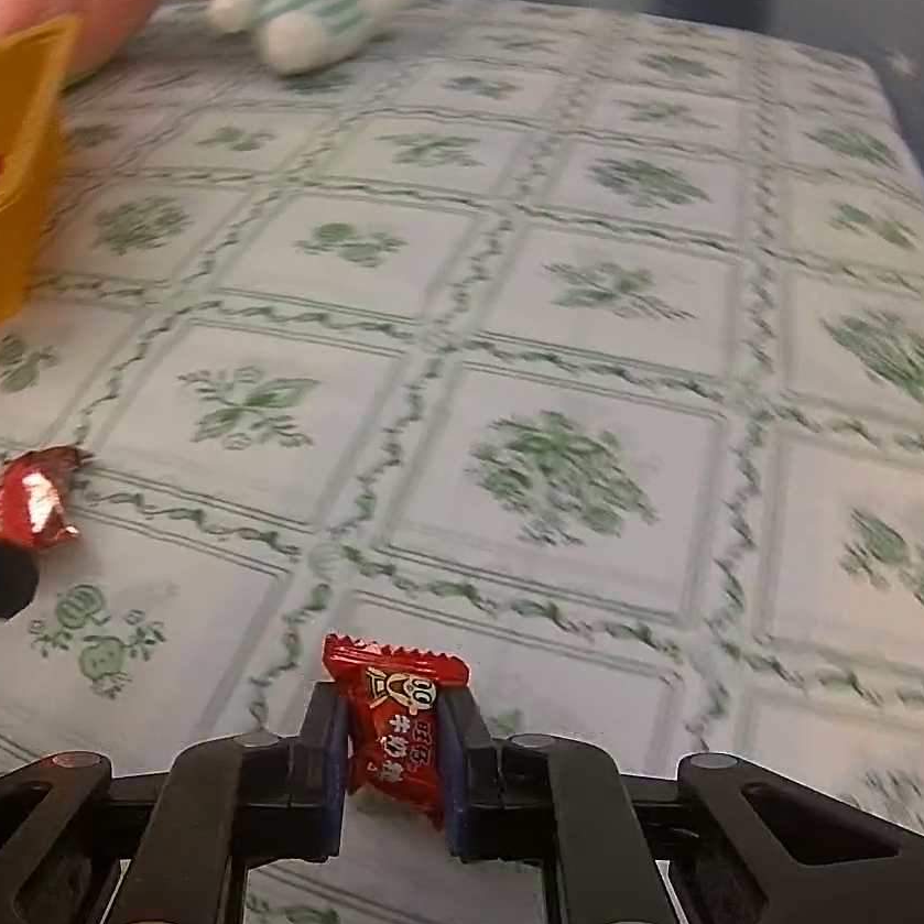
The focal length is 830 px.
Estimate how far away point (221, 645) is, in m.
0.200
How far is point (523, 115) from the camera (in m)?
0.375
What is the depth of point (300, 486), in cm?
23.2
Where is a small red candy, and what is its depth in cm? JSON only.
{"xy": [394, 719], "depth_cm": 13.5}
